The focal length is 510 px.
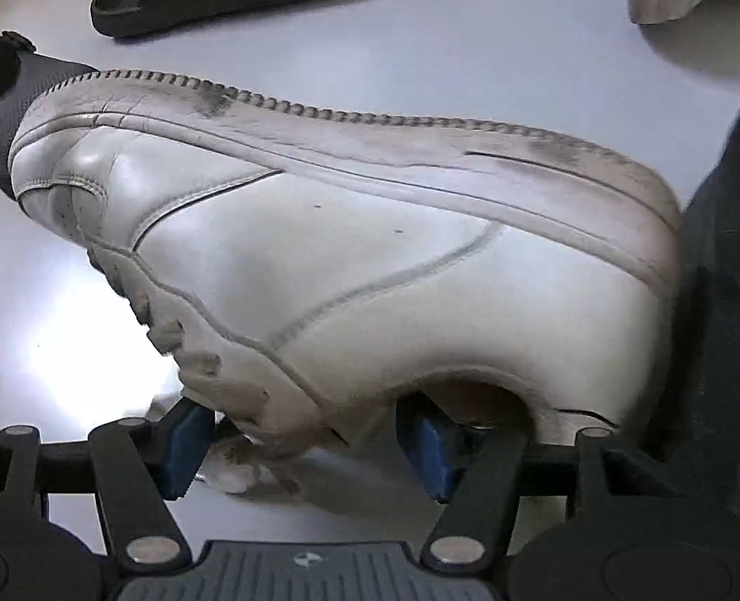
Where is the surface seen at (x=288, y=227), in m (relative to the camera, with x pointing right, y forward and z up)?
(-0.017, 0.103, 0.015)

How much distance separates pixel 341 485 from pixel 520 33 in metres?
0.28

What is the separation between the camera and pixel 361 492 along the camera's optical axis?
189mm

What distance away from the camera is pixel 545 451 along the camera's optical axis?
0.09 meters

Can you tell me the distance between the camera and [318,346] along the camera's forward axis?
3.95 inches

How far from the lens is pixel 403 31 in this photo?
11.85 inches

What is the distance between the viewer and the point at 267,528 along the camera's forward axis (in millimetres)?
186

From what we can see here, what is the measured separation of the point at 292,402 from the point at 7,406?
0.23 metres

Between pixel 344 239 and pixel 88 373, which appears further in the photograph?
pixel 88 373

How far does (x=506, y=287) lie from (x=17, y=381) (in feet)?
0.88

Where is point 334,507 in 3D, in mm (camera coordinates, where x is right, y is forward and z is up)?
(-12, 188, -80)

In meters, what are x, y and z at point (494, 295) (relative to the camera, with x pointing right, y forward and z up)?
(0.024, 0.096, 0.001)

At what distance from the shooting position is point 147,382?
0.22 meters

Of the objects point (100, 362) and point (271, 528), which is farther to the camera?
point (100, 362)

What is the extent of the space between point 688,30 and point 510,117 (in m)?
0.17

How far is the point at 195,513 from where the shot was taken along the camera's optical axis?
0.19 m

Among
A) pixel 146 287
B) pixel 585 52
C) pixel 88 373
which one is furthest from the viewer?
pixel 585 52

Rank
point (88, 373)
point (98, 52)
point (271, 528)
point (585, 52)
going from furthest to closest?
1. point (98, 52)
2. point (585, 52)
3. point (88, 373)
4. point (271, 528)

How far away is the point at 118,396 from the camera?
221 mm

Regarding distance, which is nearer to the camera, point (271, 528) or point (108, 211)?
point (108, 211)

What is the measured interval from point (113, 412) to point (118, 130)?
151 millimetres

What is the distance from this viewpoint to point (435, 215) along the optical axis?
0.10 metres

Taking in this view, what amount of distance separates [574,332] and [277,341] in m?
0.06
